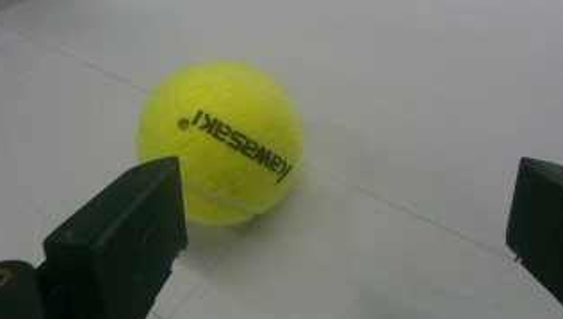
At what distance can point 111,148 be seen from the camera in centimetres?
22.8

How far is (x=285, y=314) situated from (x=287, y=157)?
0.06 meters

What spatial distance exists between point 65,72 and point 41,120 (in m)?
0.05

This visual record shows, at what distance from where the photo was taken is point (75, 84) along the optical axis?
0.922 feet

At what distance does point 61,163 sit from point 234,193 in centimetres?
13.7

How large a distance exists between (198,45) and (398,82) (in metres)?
0.15

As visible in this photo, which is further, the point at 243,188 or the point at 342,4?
the point at 342,4

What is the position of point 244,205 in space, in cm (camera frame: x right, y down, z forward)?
(-1.3, 1.8, 14.9)

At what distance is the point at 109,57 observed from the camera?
0.980 ft

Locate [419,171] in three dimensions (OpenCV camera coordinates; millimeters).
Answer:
(65, 6, 179)

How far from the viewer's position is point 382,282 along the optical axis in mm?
148

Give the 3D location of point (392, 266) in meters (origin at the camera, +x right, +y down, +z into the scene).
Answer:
(0.044, 0.042, 0.151)

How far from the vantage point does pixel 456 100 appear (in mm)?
205

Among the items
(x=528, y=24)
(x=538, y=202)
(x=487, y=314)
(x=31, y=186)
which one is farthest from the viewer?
(x=528, y=24)

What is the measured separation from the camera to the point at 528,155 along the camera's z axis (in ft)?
0.57

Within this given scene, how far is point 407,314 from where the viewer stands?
0.453 ft

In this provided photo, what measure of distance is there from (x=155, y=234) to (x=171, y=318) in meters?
0.09

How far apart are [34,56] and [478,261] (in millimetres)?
344

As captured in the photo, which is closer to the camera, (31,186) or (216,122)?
(216,122)

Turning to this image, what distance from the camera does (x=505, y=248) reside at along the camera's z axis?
147 mm

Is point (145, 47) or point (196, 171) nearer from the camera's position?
point (196, 171)

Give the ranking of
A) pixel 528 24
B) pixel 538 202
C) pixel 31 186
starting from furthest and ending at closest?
pixel 528 24, pixel 31 186, pixel 538 202

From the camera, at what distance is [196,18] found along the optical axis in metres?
0.32
